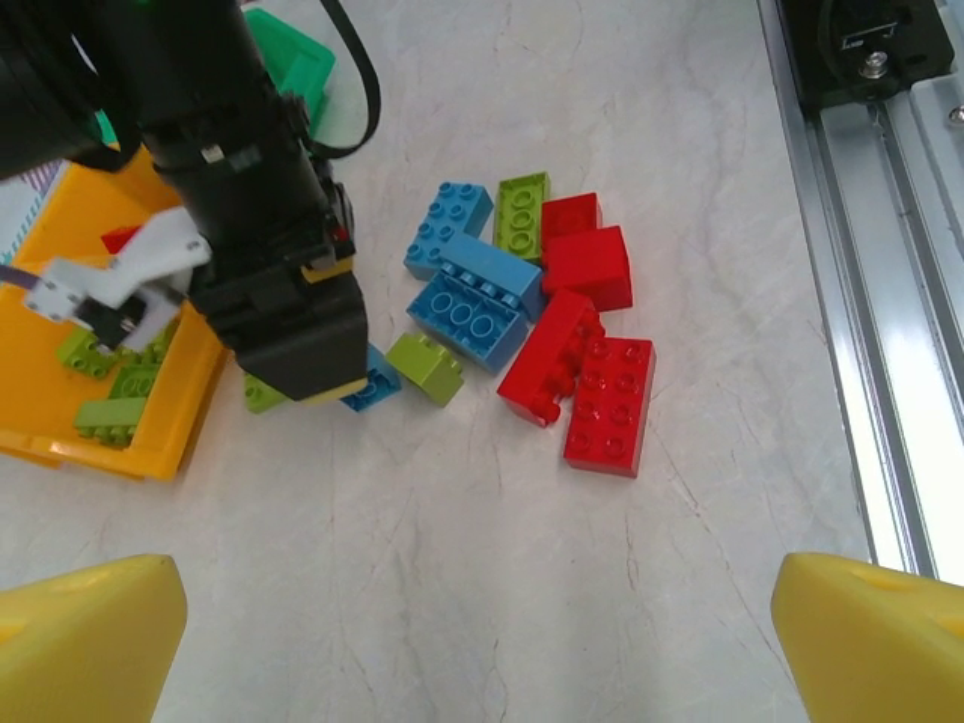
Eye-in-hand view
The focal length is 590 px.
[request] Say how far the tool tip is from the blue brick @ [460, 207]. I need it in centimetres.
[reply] Around 30.2 centimetres to the blue brick @ [460, 207].
